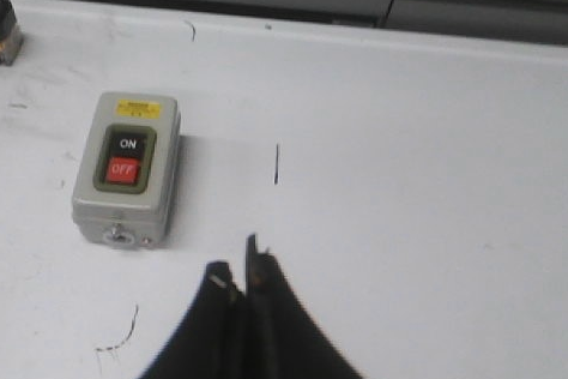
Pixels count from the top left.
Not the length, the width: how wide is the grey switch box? 6.0 cm
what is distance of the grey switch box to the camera 36.3 cm
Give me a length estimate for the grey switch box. 10.4 cm
